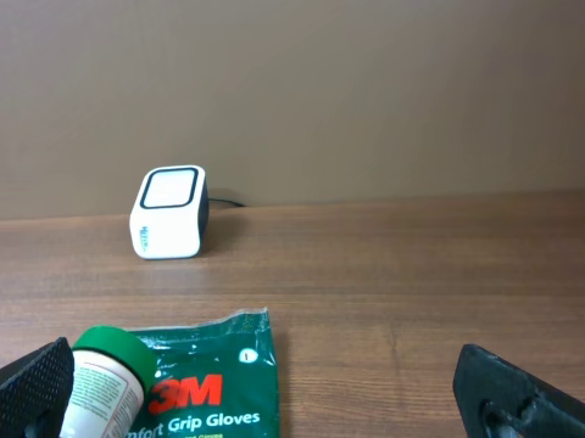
<question>Suppose a sheet of paper hides the photo's right half. Would most of the green ribbed plastic lid be hidden?</question>
<answer>no</answer>
<question>If a marble started at the jar and rolled straight toward the right edge of the photo, would it cross the photo's centre line?</question>
<answer>yes</answer>
<question>To nudge the green ribbed plastic lid with the gripper, which way should the gripper head, left or right, from the camera's view?</question>
<answer>left</answer>
<question>Cutting a strip off one side of this photo to lose the jar but keep the packet at (x=212, y=399), which side should I cut, right or left?</question>
<answer>left</answer>
